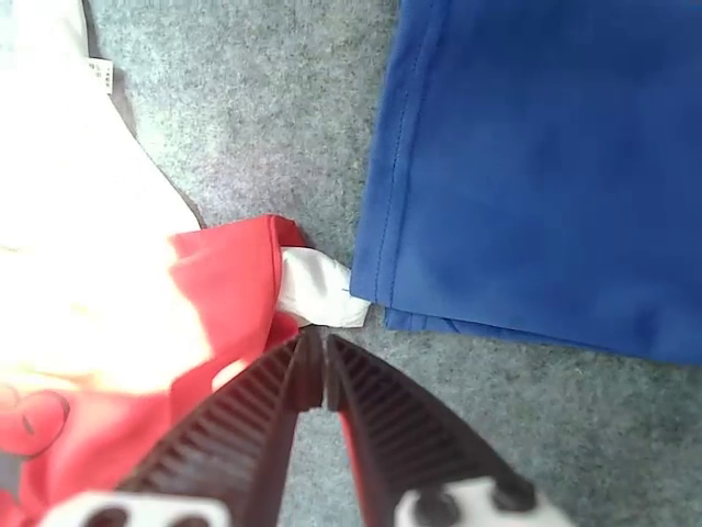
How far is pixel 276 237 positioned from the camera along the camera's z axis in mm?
198

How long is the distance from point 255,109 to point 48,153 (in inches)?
3.88

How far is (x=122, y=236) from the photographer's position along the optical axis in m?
0.227

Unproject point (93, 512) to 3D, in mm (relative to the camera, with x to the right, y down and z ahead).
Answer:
(-37, 35, 71)

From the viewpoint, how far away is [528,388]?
0.240 meters

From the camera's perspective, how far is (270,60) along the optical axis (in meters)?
0.212

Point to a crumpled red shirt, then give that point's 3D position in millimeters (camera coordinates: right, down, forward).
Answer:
(225, 280), at (-48, 6, 192)

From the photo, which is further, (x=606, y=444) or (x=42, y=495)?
(x=606, y=444)

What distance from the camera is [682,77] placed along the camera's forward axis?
0.653 feet

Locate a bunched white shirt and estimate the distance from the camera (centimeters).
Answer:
(77,187), 23.0 centimeters

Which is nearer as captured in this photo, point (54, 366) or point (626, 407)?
point (54, 366)

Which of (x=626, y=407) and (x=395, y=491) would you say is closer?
(x=395, y=491)

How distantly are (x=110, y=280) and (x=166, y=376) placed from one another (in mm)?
44

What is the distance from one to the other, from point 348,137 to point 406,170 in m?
0.031

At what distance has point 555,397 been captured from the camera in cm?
24.0

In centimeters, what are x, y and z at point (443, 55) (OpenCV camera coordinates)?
(3.8, -8.3, 19.9)

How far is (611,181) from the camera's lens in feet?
0.695

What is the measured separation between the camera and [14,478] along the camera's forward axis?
18.2cm

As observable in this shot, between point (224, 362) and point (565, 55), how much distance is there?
0.184 meters
